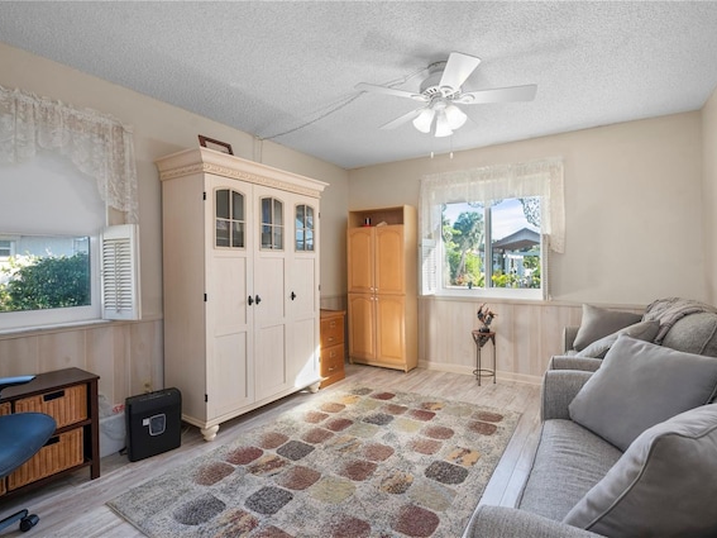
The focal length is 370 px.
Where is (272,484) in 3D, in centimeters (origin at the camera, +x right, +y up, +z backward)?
(-48, -121, -213)

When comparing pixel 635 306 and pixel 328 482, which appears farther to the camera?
pixel 635 306

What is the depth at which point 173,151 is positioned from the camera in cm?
313

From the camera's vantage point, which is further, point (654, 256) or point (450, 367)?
point (450, 367)

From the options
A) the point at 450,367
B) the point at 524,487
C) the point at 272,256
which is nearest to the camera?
the point at 524,487

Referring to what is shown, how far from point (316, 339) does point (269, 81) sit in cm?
227

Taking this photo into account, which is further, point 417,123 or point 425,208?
point 425,208

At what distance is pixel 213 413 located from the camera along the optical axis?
2.76m

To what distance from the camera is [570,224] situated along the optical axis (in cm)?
361

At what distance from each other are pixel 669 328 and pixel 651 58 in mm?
1675

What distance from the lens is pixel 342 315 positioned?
4150mm

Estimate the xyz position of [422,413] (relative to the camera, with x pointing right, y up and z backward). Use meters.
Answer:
(0.54, -1.19, -3.08)

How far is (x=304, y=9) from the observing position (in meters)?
1.92

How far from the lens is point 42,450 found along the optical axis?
2.09 metres

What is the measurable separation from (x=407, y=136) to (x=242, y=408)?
115 inches

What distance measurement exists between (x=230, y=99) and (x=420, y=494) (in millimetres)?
3029

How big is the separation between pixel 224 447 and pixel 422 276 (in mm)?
2701

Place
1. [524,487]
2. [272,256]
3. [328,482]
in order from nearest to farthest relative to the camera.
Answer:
[524,487] < [328,482] < [272,256]

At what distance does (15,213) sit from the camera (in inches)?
92.5

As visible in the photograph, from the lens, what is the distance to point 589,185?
3508mm

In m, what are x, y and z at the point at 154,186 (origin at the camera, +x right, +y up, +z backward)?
(-1.58, 0.64, -3.00)

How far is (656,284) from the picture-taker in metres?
3.24

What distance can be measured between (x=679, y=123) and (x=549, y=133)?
1.03m
